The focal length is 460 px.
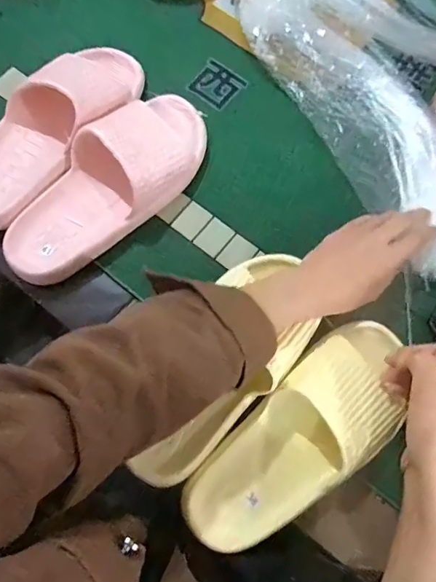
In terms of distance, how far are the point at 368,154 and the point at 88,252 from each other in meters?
0.331

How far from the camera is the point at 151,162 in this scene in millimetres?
463

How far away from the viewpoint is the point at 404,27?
60.7 cm

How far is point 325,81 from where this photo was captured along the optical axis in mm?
557

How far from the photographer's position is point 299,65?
0.560 meters

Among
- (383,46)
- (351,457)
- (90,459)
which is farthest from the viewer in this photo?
(383,46)

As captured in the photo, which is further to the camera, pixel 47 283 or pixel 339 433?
pixel 47 283

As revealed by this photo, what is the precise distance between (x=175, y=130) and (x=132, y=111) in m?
0.050

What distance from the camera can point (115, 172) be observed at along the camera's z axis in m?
0.449

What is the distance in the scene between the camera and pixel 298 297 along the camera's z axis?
41.4 centimetres

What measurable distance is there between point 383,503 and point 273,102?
444 millimetres

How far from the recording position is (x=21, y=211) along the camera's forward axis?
1.530 ft

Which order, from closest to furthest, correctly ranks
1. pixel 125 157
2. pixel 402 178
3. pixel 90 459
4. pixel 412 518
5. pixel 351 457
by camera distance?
pixel 90 459 → pixel 412 518 → pixel 351 457 → pixel 125 157 → pixel 402 178

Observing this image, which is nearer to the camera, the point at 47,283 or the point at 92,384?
the point at 92,384

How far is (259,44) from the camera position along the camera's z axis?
0.555 meters

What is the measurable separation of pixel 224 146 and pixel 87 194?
162 mm

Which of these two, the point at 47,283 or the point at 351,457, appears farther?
the point at 47,283

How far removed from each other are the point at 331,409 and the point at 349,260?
0.460ft

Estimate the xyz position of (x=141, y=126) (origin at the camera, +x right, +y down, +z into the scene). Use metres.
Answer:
(-0.082, -0.173, 0.485)

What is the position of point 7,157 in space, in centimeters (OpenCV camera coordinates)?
(-22.5, -14.2, 47.9)

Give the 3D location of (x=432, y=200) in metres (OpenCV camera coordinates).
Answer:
(0.227, -0.095, 0.504)

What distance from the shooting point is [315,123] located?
54.2 cm

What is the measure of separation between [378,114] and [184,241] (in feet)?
0.890
